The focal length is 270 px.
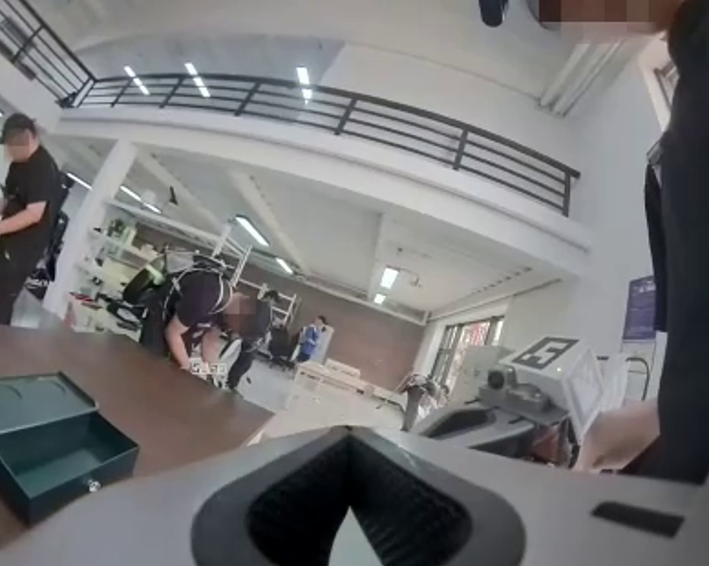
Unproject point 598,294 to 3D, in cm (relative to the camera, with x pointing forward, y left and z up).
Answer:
(183.4, -197.7, -8.7)

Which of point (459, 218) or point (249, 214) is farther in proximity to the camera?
point (249, 214)

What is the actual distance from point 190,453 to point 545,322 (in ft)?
9.84

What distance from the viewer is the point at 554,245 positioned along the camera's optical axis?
221.7 cm

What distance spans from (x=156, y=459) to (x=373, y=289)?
14.902ft

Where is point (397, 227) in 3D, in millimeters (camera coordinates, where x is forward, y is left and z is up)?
(3266, -518, 670)

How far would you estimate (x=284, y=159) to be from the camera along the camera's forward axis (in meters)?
2.45

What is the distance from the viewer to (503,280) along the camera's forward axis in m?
3.49

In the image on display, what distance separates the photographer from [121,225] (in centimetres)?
270.0

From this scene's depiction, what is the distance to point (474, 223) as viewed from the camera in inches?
89.37

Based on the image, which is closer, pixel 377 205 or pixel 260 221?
pixel 377 205

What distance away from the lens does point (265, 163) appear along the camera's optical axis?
2.45m

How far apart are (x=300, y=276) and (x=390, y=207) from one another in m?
2.83

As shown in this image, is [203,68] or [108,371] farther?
[203,68]

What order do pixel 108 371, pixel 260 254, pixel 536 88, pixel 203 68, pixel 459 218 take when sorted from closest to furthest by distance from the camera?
pixel 108 371, pixel 459 218, pixel 536 88, pixel 203 68, pixel 260 254

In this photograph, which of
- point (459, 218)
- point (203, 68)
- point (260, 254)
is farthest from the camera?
point (260, 254)

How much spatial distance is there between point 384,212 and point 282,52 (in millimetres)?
2795

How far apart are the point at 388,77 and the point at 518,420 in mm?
3699

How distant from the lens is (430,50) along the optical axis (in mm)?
2780

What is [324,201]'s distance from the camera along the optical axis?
3340 millimetres

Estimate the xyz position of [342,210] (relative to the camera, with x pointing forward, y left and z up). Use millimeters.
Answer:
(3392, 145, 906)

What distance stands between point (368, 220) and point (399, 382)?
2.89m

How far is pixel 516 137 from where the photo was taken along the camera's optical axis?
2.62 m
